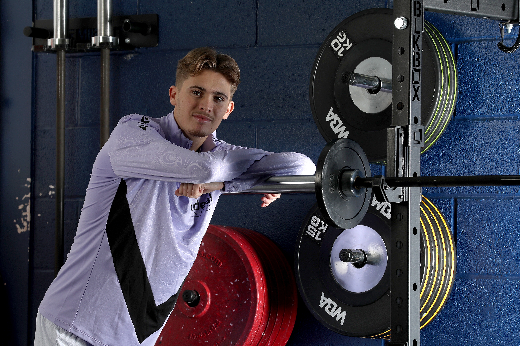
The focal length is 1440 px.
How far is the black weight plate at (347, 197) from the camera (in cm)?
289.3
